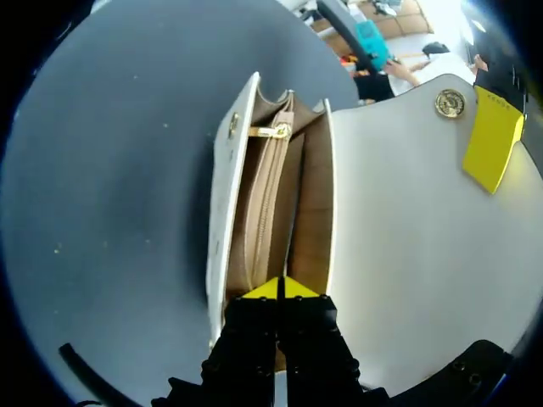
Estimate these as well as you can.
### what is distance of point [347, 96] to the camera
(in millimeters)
427 millimetres, roughly.

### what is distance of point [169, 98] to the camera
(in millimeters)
137 millimetres, roughly.

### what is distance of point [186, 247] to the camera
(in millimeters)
166 millimetres, roughly.

